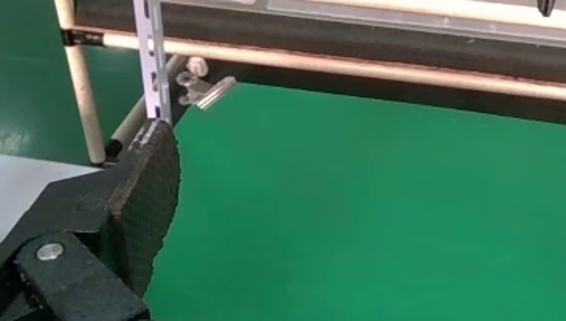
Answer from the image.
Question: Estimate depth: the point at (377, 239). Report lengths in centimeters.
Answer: 63.1 cm

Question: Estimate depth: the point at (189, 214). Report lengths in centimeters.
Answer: 66.1 cm

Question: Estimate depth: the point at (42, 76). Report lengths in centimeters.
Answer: 232.9 cm

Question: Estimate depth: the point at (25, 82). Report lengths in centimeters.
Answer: 229.7 cm

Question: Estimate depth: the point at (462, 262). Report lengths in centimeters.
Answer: 60.4 cm

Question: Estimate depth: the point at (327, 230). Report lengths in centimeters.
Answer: 64.2 cm

